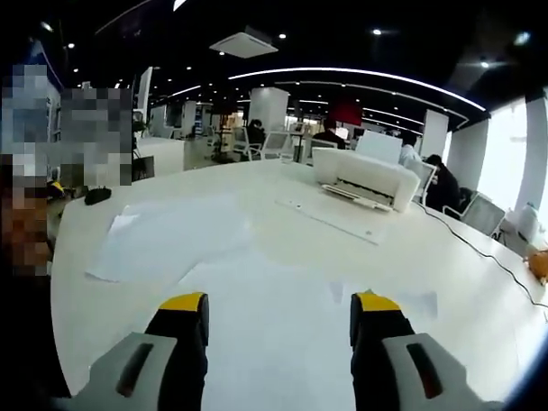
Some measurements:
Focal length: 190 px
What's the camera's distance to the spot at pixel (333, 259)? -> approximately 30.8 cm
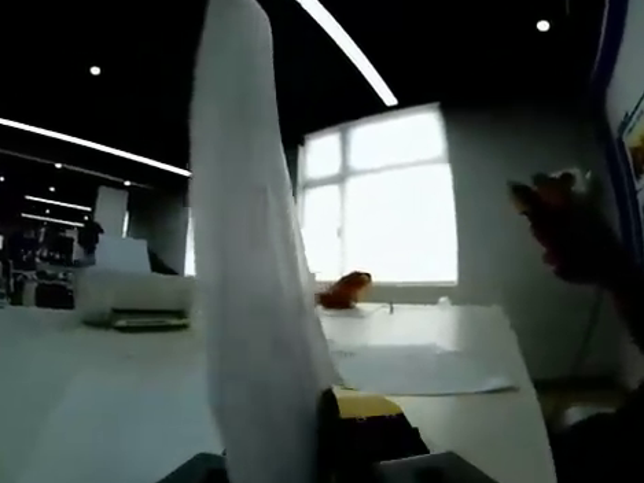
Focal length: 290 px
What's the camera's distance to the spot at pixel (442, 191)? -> approximately 237.2 cm
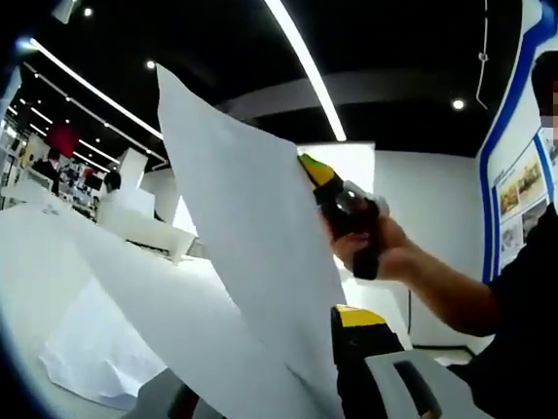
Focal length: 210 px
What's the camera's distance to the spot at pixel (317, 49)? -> approximately 164.3 cm
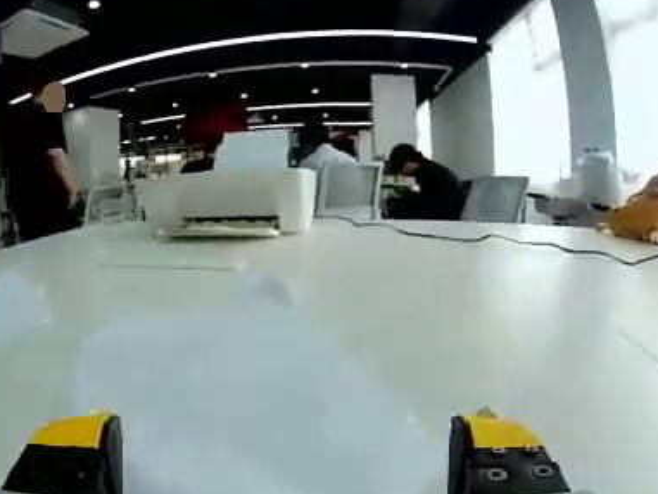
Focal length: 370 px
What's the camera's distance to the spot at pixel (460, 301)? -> approximately 36.9 cm
